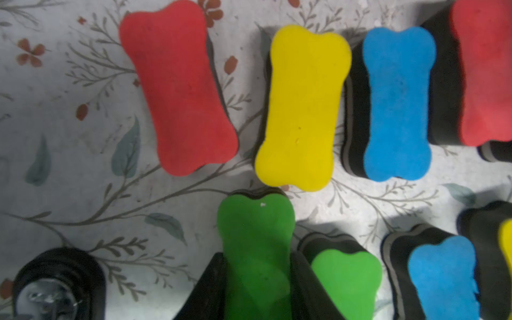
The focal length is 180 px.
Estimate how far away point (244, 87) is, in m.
0.100
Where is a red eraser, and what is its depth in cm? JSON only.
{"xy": [164, 37], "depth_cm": 7.6}
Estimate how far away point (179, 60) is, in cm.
7.8
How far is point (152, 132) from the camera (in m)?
0.098
